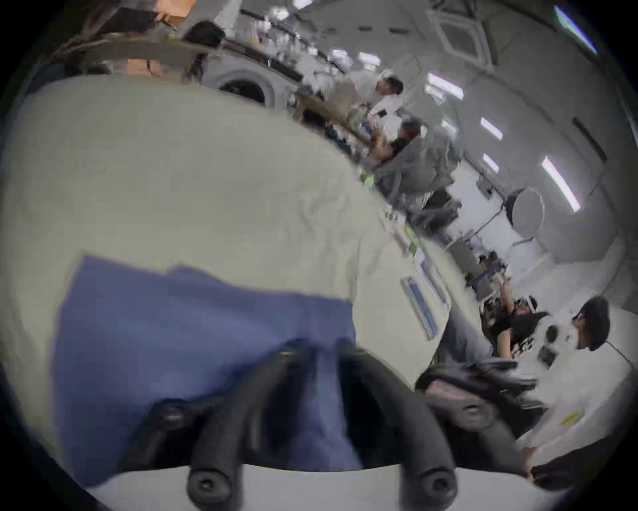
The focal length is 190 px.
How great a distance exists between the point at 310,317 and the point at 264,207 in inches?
6.41

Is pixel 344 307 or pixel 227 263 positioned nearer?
pixel 227 263

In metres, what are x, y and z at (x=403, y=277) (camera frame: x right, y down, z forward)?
(0.197, 0.050, 0.414)

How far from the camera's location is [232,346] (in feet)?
0.349

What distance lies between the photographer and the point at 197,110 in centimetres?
29.5

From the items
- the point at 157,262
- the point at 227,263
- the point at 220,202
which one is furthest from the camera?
the point at 220,202

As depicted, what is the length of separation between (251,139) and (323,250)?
0.311 metres

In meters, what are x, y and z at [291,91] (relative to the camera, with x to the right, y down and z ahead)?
(-0.181, -1.058, 0.911)

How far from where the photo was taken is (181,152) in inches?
7.67

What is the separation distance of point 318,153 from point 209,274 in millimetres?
625

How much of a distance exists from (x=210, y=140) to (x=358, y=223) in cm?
35.4

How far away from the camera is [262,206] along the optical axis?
0.243m

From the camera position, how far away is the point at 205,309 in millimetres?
108

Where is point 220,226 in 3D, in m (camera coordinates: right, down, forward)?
(-0.104, -0.032, 0.180)

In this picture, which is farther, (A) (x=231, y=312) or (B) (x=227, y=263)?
(B) (x=227, y=263)

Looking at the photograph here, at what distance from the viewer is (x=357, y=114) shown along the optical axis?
4.396ft

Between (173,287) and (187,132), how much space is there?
0.293 meters

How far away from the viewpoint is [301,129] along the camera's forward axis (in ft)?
2.528

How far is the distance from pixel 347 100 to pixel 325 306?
59.71 inches

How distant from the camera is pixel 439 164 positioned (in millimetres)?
965

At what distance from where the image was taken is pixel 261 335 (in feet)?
0.398

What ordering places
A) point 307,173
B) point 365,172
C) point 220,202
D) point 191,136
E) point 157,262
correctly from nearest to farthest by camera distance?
point 157,262 → point 220,202 → point 191,136 → point 307,173 → point 365,172

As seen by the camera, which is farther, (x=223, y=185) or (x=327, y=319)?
(x=223, y=185)
